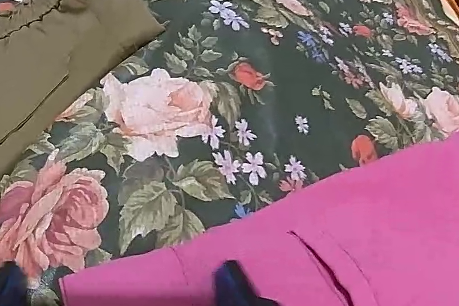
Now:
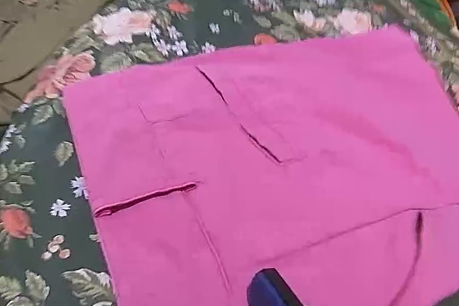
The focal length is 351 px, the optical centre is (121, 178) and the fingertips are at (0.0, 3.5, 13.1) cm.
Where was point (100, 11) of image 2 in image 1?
[117, 69]
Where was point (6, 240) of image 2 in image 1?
out of view
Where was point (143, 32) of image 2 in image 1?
[198, 134]
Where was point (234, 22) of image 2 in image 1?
[325, 111]
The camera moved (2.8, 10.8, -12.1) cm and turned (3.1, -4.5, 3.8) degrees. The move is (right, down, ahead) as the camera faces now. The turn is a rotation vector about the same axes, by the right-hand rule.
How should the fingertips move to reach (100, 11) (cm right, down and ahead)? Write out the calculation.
Match in image 1: (117, 69)
Lens distortion: too large to triangulate
Depth by eye ≈ 30.6 cm
Right of the camera ≈ -2.0 cm
Down from the camera ≈ -15.8 cm
Offset = (right, down, depth) − fingertips = (-2.0, -15.8, 30.6) − (0.0, 3.5, 13.1) = (-2.0, -19.3, 17.5) cm
Between the fingers? no
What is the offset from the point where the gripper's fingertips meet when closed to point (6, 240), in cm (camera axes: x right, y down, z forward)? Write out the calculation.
Match in image 1: out of view, so can't triangulate
Depth by eye ≈ 18.0 cm
Right of the camera ≈ -6.2 cm
Down from the camera ≈ 3.3 cm
Offset = (right, down, depth) − fingertips = (-6.2, 3.3, 18.0) − (0.0, 3.5, 13.1) = (-6.2, -0.2, 4.9) cm
Between the fingers? no
